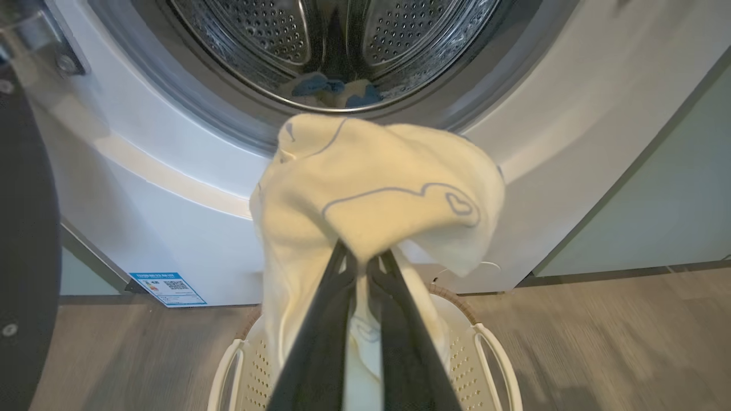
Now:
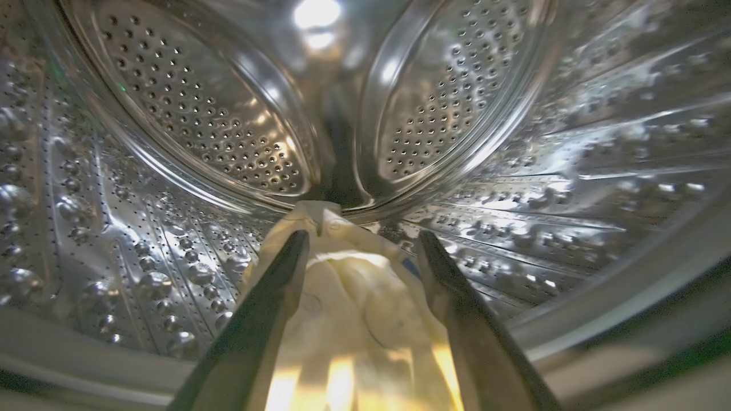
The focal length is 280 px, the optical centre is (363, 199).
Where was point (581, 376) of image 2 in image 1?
[445, 75]
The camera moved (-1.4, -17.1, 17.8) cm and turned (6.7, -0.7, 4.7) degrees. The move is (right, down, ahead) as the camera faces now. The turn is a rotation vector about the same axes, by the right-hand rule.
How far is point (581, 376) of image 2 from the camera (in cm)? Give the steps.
In image 1: (445, 75)
Lens distortion: too large to triangulate
Estimated depth: about 11.1 cm
